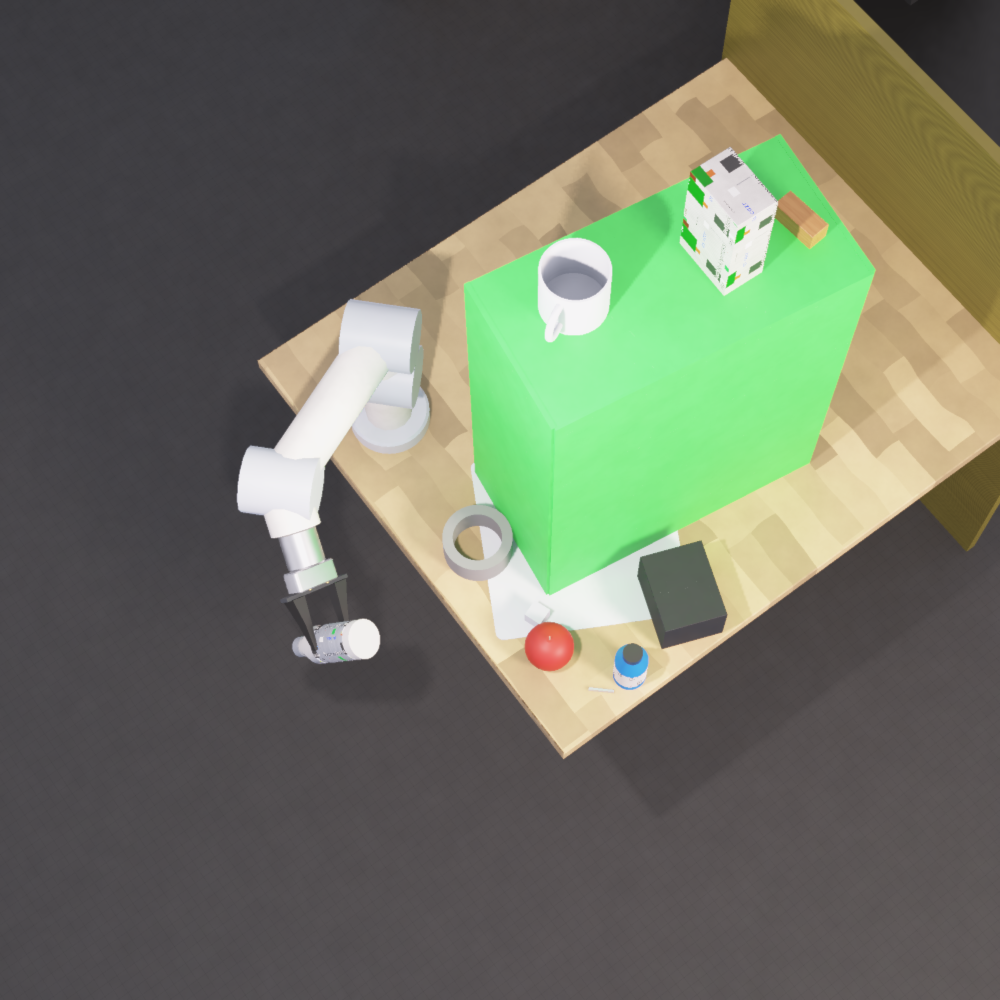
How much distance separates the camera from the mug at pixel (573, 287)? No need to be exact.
8 ft
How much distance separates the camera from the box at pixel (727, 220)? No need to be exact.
8 ft
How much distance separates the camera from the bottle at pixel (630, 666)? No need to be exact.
9 ft
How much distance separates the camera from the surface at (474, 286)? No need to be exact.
8 ft
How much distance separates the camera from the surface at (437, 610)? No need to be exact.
12 ft
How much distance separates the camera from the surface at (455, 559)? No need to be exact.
10 ft
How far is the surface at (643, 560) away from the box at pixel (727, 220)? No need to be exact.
2 ft
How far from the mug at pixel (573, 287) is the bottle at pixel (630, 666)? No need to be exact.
2 ft
